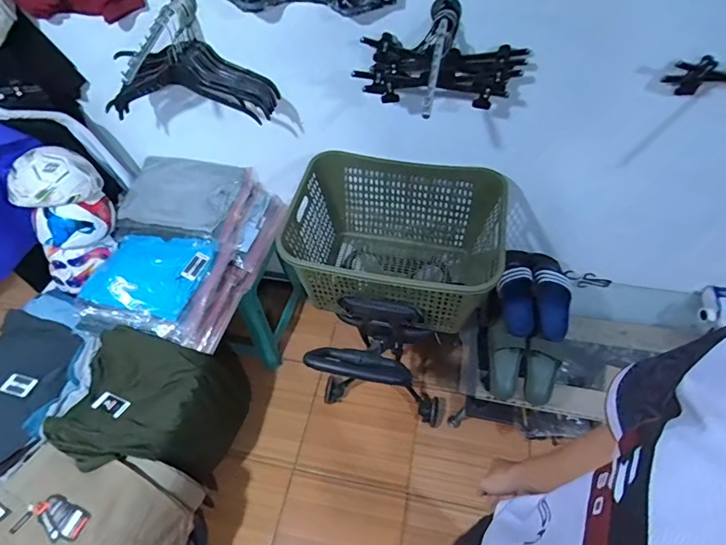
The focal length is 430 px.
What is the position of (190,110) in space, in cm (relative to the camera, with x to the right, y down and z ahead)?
(-48.9, -46.0, 122.6)

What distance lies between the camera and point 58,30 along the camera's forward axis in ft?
3.67

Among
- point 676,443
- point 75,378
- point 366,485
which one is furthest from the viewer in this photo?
point 366,485

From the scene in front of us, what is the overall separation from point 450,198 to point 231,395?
86.5 centimetres

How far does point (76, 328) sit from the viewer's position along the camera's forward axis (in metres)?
1.23

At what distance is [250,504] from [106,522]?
1.902 feet

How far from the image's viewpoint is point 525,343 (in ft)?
3.93

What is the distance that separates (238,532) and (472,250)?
45.84 inches

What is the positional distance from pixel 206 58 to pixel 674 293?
1604mm

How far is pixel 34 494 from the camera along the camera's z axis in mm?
956

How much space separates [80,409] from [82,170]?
63.3 cm

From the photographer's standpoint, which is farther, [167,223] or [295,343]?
[295,343]

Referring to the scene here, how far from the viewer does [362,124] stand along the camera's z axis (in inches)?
46.30

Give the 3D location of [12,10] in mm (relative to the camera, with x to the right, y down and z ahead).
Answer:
(-823, -614, 1013)

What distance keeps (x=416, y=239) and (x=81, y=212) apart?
97.7 cm

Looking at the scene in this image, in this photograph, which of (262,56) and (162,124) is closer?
(262,56)

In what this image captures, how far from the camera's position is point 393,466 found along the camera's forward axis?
1504mm

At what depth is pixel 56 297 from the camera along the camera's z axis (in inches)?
52.35

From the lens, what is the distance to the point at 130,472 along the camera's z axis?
984mm

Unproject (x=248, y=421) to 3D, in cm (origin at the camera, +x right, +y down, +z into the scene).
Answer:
(-41.9, 54.4, 157.9)

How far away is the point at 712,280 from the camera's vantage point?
55.24 inches

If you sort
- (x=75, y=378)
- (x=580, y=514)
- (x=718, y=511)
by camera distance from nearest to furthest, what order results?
(x=718, y=511), (x=580, y=514), (x=75, y=378)

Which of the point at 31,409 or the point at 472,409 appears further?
the point at 472,409
